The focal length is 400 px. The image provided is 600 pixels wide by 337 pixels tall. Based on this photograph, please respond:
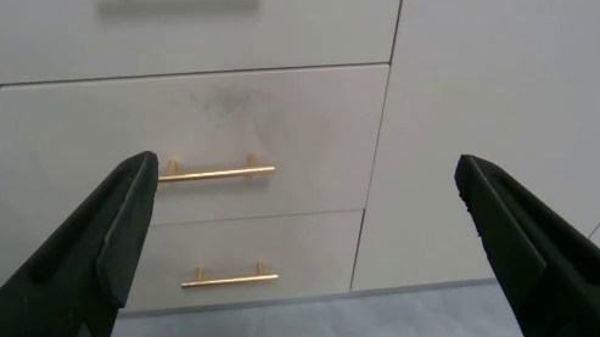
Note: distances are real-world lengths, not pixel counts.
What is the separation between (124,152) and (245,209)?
0.180 m

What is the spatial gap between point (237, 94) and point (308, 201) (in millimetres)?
203

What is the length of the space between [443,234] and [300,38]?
1.448 ft

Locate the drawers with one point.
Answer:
(197, 139)

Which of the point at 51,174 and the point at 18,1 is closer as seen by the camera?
the point at 18,1

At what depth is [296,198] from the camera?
0.556 meters

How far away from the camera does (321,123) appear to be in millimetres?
472

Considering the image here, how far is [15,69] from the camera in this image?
1.193 ft

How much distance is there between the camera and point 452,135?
1.710 feet

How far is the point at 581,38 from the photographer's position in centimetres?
44.6

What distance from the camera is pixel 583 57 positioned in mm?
466

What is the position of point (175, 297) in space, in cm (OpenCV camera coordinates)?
(-22.1, 22.9, 69.5)

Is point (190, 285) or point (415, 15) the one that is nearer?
point (415, 15)

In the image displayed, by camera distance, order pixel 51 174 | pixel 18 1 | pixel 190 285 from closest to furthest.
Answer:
pixel 18 1, pixel 51 174, pixel 190 285

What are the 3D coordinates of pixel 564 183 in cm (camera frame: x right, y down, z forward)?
(40.2, 2.2, 62.4)

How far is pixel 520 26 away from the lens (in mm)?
426

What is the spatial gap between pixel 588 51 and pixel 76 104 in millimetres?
560

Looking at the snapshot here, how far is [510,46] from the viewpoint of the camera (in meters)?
0.443
